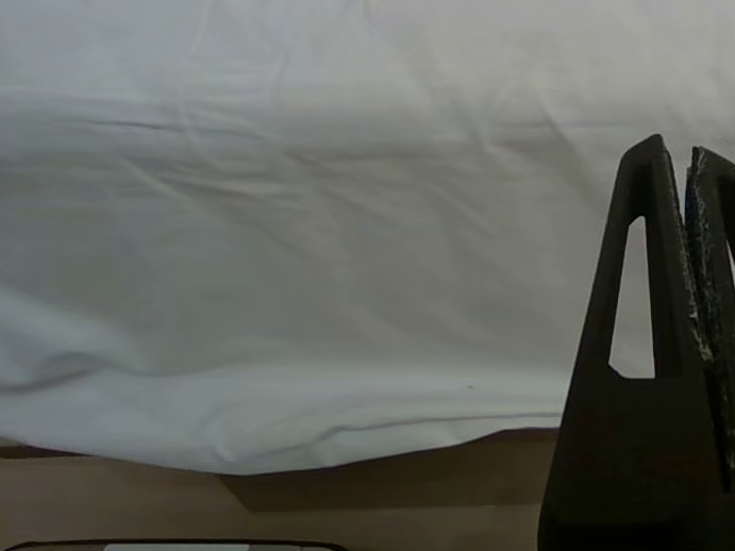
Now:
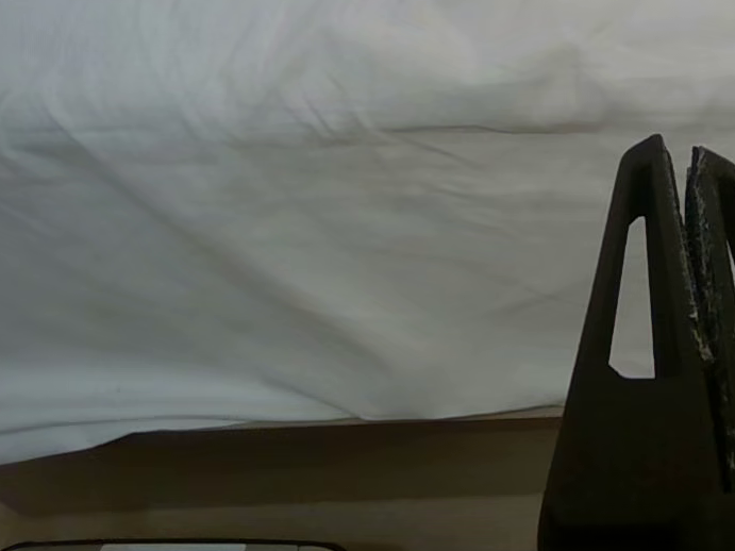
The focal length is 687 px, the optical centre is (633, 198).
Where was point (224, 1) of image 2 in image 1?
[686, 1]
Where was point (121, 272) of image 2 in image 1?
[538, 270]
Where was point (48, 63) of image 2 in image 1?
[533, 60]
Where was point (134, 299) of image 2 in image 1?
[535, 297]
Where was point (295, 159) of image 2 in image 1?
out of view
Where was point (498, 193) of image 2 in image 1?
out of view
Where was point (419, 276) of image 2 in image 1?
out of view
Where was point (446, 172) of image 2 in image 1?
out of view
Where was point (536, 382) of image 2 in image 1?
out of view
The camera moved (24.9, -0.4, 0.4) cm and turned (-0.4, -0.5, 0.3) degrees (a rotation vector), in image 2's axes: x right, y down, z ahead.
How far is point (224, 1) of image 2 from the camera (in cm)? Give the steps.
Match in image 1: (686, 1)
Lens distortion: small
With the camera's turn undone = (686, 1) rotated by (0.4, 0.5, -0.3) degrees = (691, -5)
Disparity in x = 691 − 224 = 467 px
Pixels from centre = 691 − 633 = 58 px
Depth = (focal length × move right − pixels from centre × move ahead) / disparity = (687 × 24.9 − 58 × 0.4) / 467 = (17106.3 − 23.2) / 467 = 17083.1 / 467 = 36.6 cm
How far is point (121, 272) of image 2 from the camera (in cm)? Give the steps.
Match in image 1: (538, 270)
Lens distortion: small
With the camera's turn undone = (538, 270) rotated by (0.4, 0.5, -0.3) degrees = (545, 266)
Disparity in x = 545 − 121 = 424 px
Pixels from centre = 545 − 633 = -88 px
Depth = (focal length × move right − pixels from centre × move ahead) / disparity = (687 × 24.9 − (-88) × 0.4) / 424 = (17106.3 − (-35.2)) / 424 = 17141.5 / 424 = 40.4 cm
